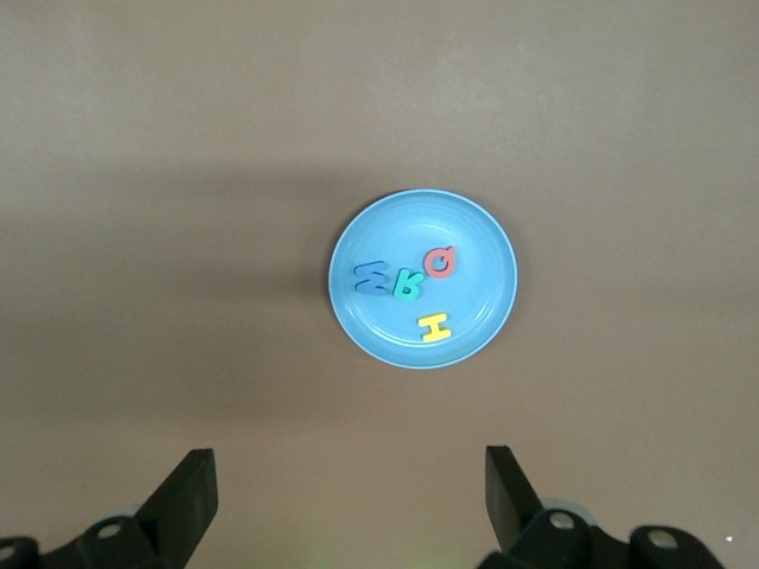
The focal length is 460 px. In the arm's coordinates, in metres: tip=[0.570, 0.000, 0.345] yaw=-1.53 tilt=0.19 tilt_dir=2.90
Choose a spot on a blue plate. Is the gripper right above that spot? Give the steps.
Blue plate: pixel (422, 267)
Spot straight below the gripper: (385, 247)
Gap right in the image ≈ 0.040 m
Gap up in the image ≈ -0.022 m
Image right, in the arm's axes = (cos(yaw), sin(yaw)) = (cos(-1.53), sin(-1.53)) = (0.041, -0.999)
Image up, in the arm's axes = (-sin(yaw), cos(yaw)) = (0.999, 0.041)
Move = gap right * image right + gap up * image up = 0.040 * (0.041, -0.999) + (-0.022) * (0.999, 0.041) = (-0.020, -0.041) m
Target = tip + move = (0.570, 0.000) + (-0.020, -0.041) = (0.550, -0.041) m
Length of the move = sqrt((-0.020)^2 + (-0.041)^2) = 0.046 m
Lined up (within 0.02 m)? 0.046 >= 0.02, so no
